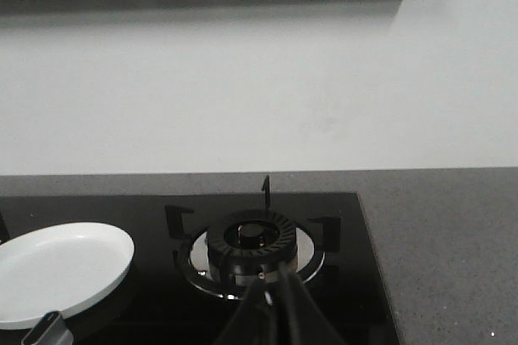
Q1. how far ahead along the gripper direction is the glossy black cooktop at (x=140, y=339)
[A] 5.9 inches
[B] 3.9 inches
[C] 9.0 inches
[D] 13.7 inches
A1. C

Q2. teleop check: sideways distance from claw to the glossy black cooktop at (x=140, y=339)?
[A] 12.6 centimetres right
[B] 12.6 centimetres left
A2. B

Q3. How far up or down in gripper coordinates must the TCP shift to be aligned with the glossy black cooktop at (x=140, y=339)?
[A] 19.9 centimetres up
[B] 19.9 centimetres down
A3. B

